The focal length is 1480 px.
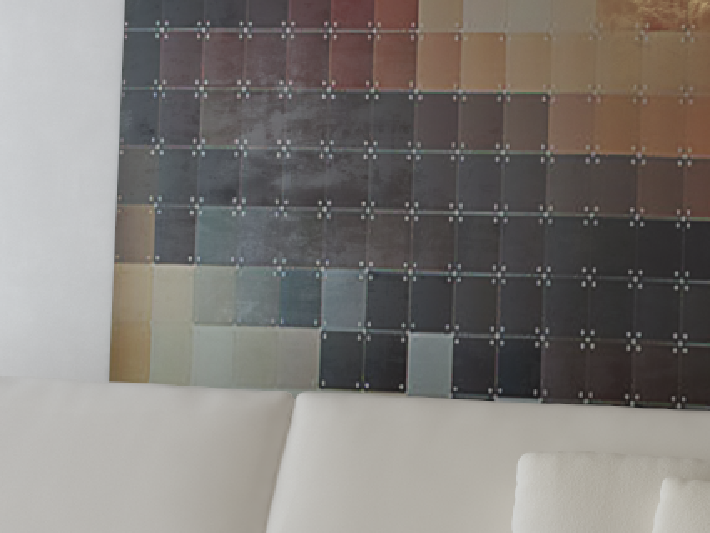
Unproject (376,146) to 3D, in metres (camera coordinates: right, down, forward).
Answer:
(0.05, -0.29, 3.57)

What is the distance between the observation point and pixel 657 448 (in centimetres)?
269

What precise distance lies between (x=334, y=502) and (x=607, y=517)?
54cm

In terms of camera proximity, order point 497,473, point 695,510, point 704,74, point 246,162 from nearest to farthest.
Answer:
1. point 695,510
2. point 497,473
3. point 704,74
4. point 246,162

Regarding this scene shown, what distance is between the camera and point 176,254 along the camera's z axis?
3.71 metres

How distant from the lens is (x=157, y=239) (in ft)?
12.2

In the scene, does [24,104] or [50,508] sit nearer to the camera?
[50,508]

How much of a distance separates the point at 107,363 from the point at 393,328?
731mm

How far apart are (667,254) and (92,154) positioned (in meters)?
1.44

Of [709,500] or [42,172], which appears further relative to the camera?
[42,172]

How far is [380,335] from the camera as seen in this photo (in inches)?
141

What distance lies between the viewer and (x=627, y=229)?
3.41 m

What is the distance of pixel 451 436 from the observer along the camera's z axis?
2.80m

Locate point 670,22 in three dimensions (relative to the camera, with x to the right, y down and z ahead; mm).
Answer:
(732, -566, 3367)

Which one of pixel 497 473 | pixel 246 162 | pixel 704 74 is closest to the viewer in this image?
pixel 497 473

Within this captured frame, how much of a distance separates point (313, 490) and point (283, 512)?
0.07 meters

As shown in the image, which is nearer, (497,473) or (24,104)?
(497,473)

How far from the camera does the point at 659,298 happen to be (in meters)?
3.40

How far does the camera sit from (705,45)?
3346mm

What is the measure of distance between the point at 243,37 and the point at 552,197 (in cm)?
86

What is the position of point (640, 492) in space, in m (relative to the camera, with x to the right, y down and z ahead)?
(0.48, 0.38, 2.50)

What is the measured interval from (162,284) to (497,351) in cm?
84

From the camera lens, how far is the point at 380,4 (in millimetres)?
3553
